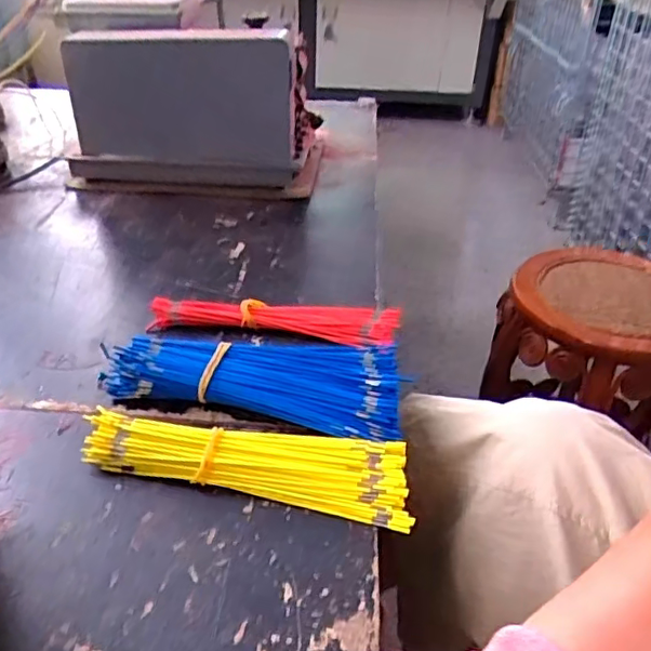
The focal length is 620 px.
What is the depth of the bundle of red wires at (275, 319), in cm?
61.0
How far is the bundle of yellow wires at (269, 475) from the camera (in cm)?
47.0
